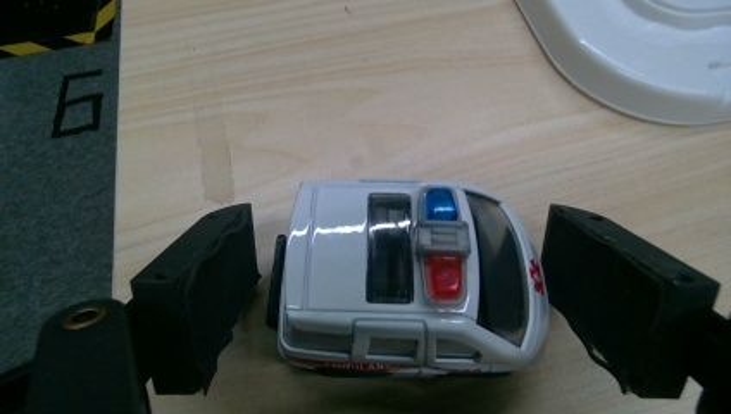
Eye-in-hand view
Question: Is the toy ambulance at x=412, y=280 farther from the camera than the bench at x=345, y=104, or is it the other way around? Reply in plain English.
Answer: Probably the bench.

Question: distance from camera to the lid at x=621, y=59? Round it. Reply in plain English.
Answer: Roughly 0.12 m from the viewpoint.

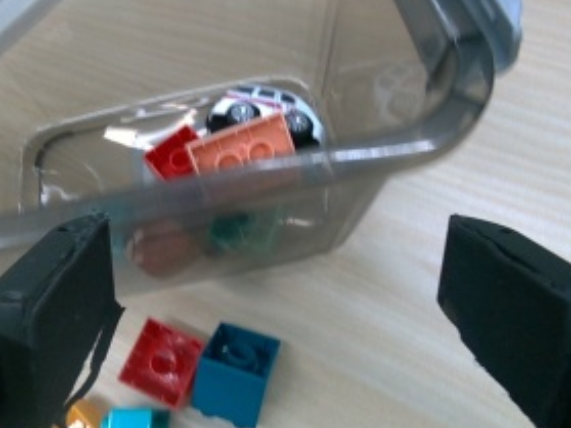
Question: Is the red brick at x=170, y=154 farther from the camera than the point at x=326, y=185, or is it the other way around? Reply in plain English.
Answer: Probably the red brick at x=170, y=154.

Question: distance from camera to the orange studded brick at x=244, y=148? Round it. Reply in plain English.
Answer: Roughly 0.21 m from the viewpoint.

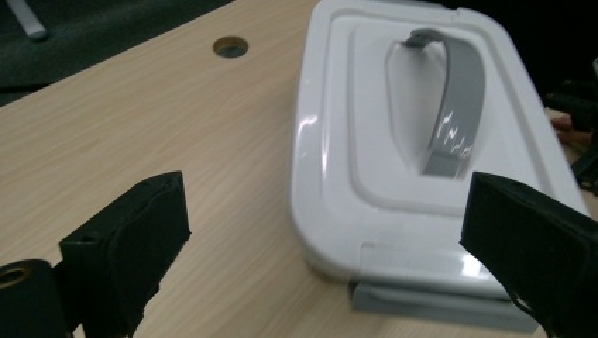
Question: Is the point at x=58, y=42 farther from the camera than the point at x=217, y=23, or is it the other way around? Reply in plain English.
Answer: Probably the point at x=58, y=42.

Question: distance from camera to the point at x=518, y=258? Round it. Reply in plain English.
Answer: Roughly 0.07 m from the viewpoint.

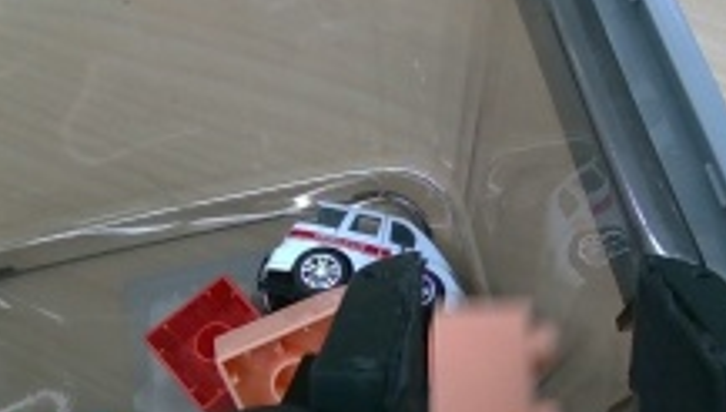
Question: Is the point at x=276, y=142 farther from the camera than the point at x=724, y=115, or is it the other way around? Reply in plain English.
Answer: Probably the point at x=276, y=142.

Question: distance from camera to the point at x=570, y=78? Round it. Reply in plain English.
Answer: Roughly 0.15 m from the viewpoint.

